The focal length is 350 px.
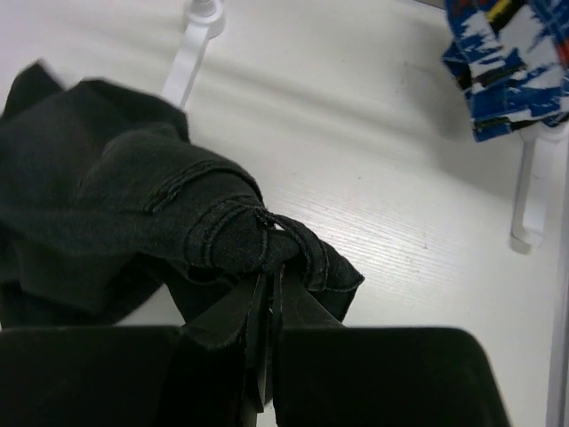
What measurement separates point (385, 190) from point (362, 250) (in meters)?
0.089

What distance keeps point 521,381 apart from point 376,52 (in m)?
0.482

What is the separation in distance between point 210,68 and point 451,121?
1.168ft

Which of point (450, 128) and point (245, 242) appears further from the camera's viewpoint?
point (450, 128)

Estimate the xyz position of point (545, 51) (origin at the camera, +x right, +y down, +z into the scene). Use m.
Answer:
(0.257, -0.163, 0.344)

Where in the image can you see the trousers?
[107,196]

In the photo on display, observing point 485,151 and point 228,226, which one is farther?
point 485,151

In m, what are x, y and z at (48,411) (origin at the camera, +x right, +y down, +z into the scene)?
(-0.020, 0.016, 0.029)

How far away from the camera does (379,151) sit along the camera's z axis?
484 millimetres

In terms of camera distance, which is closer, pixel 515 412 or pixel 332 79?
pixel 515 412

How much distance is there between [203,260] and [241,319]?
6.4 cm

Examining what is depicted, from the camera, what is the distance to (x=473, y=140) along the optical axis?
502mm

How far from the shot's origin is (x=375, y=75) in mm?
519

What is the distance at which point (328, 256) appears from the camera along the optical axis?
14.5 centimetres

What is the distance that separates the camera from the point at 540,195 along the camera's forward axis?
46.6 cm

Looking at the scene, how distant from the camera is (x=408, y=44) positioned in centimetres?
54.1

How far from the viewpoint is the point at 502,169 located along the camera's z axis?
49.2 centimetres

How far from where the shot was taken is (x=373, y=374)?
31 millimetres
